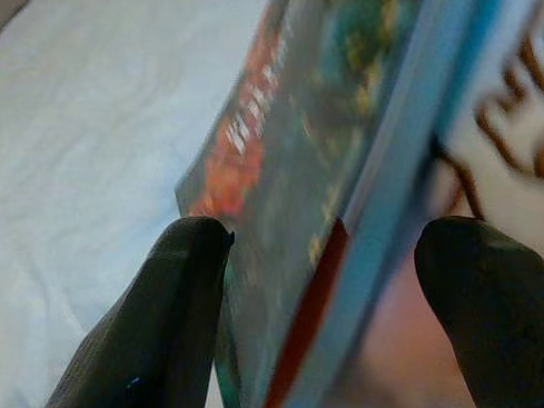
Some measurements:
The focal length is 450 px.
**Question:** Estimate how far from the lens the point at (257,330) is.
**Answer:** About 0.124m

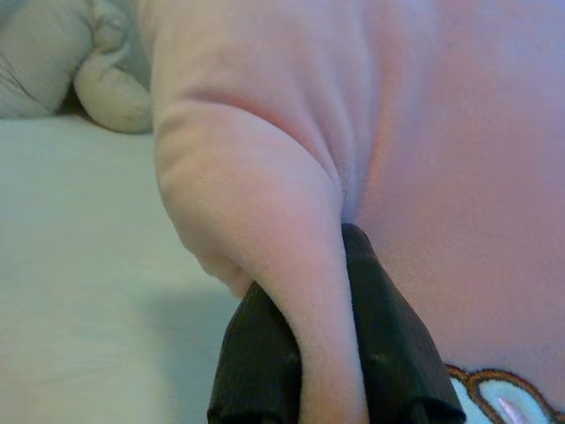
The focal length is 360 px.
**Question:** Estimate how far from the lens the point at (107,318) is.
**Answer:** About 0.403m

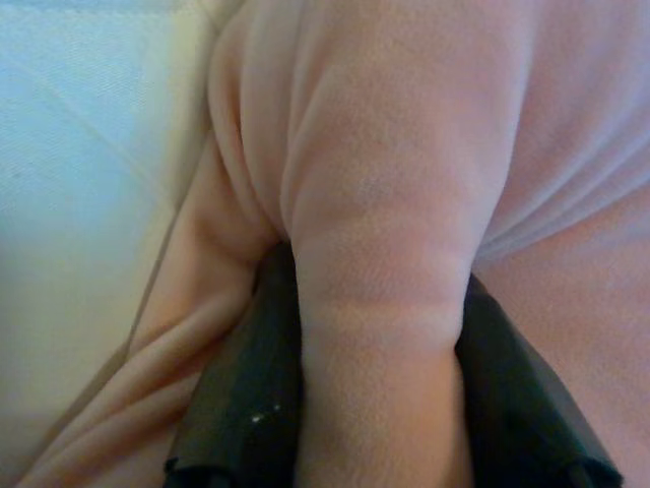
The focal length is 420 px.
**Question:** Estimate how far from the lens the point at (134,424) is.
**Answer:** About 0.072m

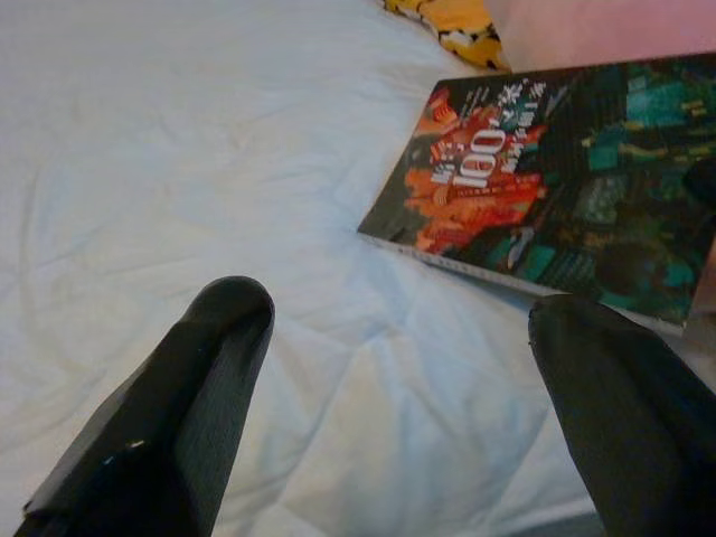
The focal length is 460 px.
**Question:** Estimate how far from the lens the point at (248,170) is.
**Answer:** About 0.374m

